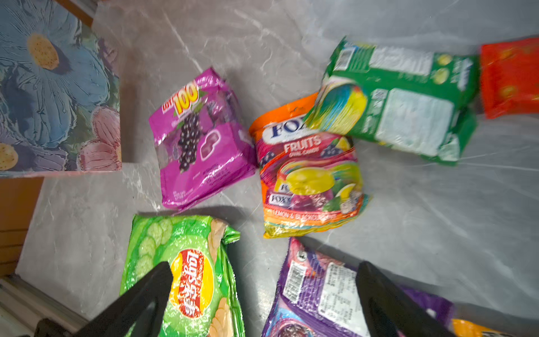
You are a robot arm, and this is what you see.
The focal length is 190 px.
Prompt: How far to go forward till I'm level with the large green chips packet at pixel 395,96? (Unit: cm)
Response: About 15.3 cm, forward only.

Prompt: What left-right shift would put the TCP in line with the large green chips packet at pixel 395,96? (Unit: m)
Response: 0.142 m to the right to line up with the large green chips packet at pixel 395,96.

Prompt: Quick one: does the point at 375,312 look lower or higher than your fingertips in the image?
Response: The point at 375,312 is lower in the image.

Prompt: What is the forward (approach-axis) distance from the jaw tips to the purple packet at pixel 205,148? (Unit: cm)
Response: Approx. 16.3 cm.

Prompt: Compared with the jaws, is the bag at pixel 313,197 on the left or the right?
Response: Going by the photo, right.

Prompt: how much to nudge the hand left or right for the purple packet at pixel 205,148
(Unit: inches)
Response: Should be 3.0 in to the left.

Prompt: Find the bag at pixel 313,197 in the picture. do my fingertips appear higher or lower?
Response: In the picture, the fingertips appear lower than the bag at pixel 313,197.

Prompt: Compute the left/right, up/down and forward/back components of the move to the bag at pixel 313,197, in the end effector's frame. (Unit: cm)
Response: The hand-frame displacement from the fingertips to the bag at pixel 313,197 is 5.4 cm to the right, 3.8 cm down and 11.3 cm forward.

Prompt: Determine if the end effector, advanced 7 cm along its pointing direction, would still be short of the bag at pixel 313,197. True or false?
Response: true

